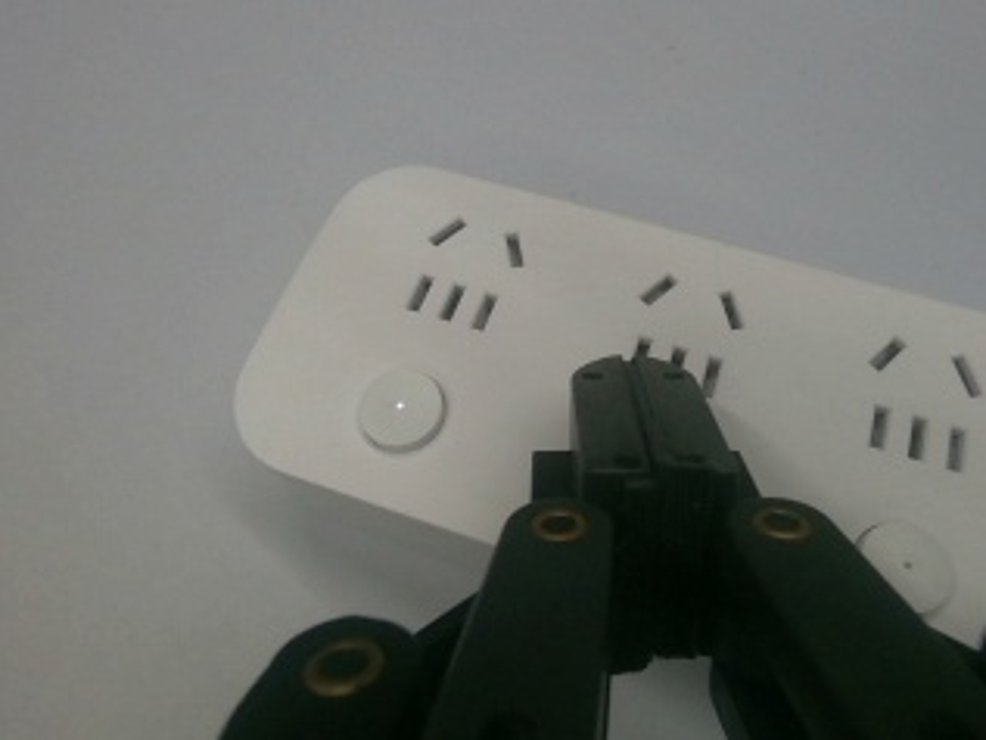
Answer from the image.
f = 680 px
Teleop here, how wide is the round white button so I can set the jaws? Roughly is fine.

14 mm

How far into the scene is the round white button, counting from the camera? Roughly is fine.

113 mm

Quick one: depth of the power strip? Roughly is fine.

123 mm

